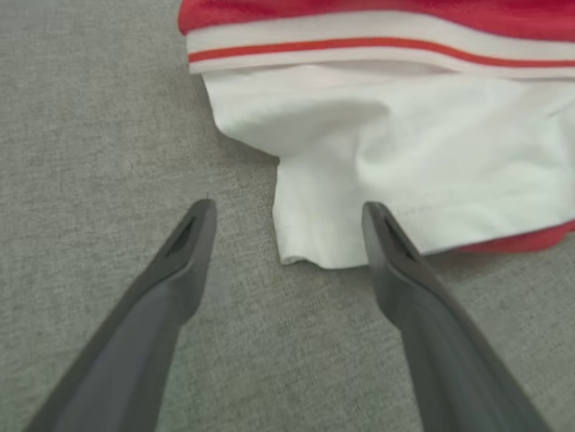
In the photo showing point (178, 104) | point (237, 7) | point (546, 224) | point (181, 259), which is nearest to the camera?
point (181, 259)

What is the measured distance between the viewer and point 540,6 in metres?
0.126

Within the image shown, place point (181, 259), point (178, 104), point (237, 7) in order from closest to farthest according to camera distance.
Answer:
point (181, 259)
point (237, 7)
point (178, 104)

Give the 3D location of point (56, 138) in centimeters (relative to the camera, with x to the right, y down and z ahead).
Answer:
(-8.9, -3.0, 13.4)

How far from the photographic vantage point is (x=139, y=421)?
0.065m

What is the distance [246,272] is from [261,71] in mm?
75

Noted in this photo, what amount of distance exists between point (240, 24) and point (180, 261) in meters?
0.098

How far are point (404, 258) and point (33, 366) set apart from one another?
101mm

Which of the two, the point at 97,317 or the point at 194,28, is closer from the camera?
the point at 97,317

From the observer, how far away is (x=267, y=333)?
116mm

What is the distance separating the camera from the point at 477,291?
0.144m

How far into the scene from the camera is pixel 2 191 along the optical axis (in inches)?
4.65

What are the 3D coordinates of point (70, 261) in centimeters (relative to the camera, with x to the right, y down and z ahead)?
(-6.8, 1.4, 11.2)

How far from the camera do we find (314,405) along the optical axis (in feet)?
0.362

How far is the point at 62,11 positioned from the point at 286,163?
0.153m

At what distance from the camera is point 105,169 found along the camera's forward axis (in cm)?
13.2

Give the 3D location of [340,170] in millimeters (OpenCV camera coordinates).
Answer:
(18, -16, 124)

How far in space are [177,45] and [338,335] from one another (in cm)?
15.9

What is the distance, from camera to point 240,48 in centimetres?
13.4

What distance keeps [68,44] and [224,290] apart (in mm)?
145

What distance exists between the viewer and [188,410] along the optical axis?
10.2cm

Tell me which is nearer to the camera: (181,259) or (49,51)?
(181,259)

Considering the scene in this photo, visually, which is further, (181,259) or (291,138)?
(291,138)
